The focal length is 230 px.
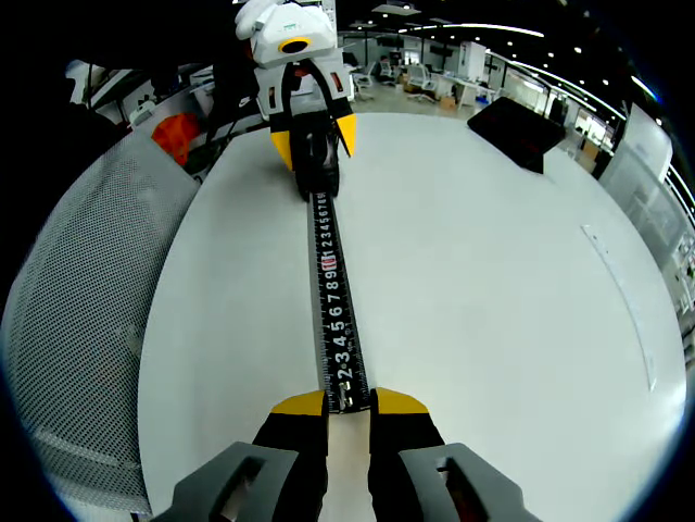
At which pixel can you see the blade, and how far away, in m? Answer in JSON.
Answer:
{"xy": [332, 306], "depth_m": 0.155}

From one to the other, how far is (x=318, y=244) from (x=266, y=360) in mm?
101

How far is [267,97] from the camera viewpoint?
0.611 ft

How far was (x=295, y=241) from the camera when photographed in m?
0.201

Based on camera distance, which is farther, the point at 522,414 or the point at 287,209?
the point at 287,209

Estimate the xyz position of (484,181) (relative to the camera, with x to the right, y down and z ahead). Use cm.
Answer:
(18.6, -13.2, 25.7)

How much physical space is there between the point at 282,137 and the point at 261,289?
171 mm

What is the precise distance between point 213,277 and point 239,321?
57mm

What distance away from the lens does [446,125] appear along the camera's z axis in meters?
0.406

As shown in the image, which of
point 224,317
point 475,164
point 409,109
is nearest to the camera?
point 224,317

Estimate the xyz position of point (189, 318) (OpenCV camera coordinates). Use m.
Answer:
(-0.134, 0.034, 0.157)

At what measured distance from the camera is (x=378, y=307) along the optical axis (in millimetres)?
160

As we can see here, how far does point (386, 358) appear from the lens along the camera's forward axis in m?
0.139

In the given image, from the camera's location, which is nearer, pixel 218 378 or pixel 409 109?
pixel 218 378

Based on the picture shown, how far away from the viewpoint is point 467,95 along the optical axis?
272.9 centimetres

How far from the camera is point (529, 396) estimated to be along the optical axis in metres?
0.109

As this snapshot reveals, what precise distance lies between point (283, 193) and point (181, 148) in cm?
96.4

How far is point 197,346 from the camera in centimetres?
14.3
